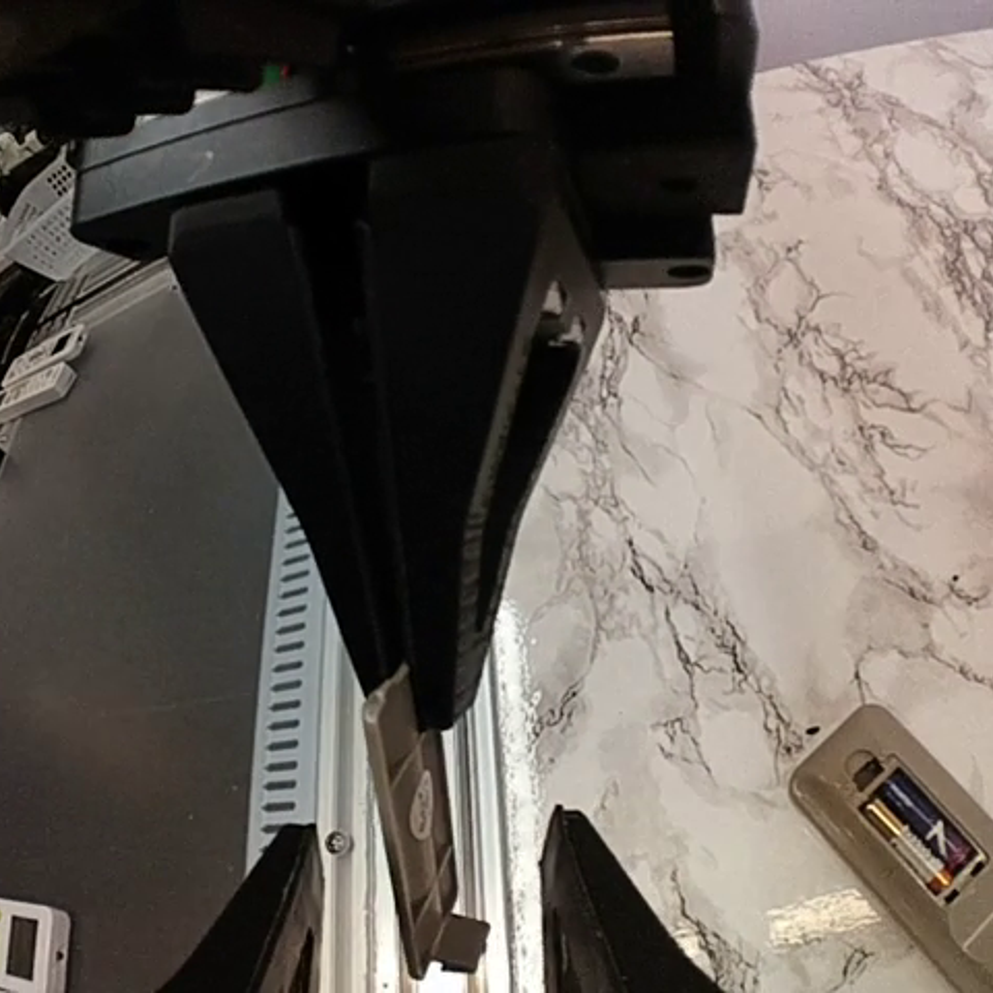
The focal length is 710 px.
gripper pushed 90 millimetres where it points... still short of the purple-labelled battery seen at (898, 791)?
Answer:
no
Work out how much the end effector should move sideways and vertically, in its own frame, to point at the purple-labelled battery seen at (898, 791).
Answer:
right: 164 millimetres, down: 90 millimetres
